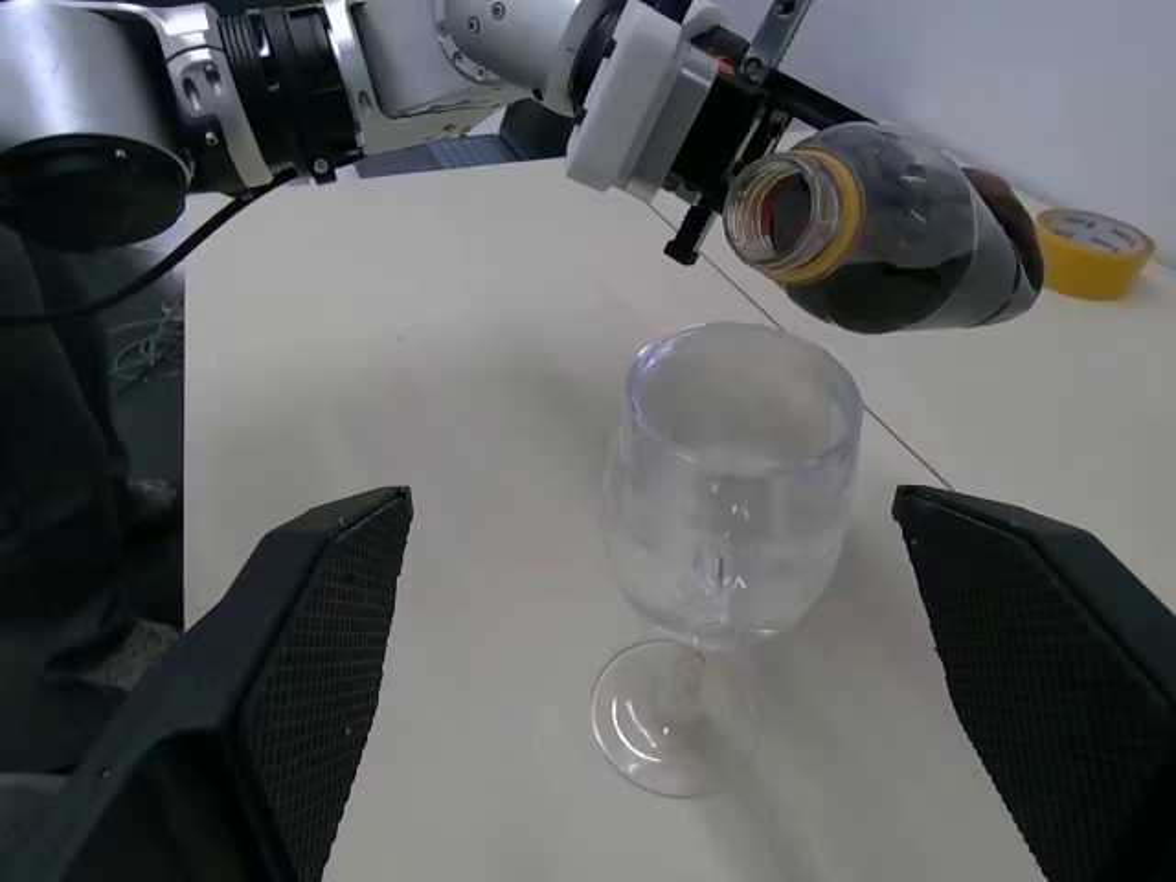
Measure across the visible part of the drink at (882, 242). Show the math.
Physical span: about 5.1 cm
Endpoints: (840, 327), (931, 147)
Span in the image = sqrt((931 - 840)^2 + (327 - 147)^2) = 202 px
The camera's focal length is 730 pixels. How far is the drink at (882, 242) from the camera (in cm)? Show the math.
Depth = focal length * physical span / span in the image = 730 * 5.1 / 202 = 18.4 cm
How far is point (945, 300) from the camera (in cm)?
19.5
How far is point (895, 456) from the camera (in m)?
0.409
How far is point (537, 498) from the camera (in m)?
0.374
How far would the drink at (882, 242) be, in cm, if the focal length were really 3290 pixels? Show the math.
Depth = focal length * physical span / span in the image = 3290 * 5.1 / 202 = 83.1 cm
